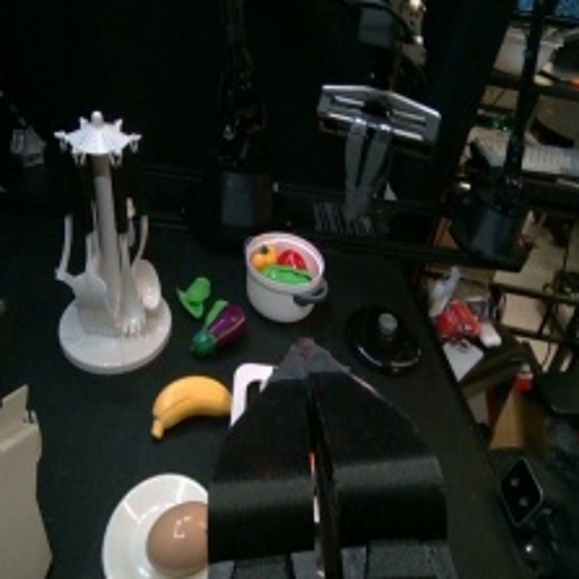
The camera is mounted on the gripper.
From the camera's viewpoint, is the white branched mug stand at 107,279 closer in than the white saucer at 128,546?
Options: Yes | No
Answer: No
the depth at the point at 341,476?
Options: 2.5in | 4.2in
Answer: 2.5in
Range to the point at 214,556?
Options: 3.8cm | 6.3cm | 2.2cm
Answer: 6.3cm
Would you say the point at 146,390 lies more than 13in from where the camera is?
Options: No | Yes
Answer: Yes
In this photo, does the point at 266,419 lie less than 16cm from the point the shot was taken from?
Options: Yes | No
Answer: Yes
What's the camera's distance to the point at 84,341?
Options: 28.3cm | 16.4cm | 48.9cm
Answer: 48.9cm
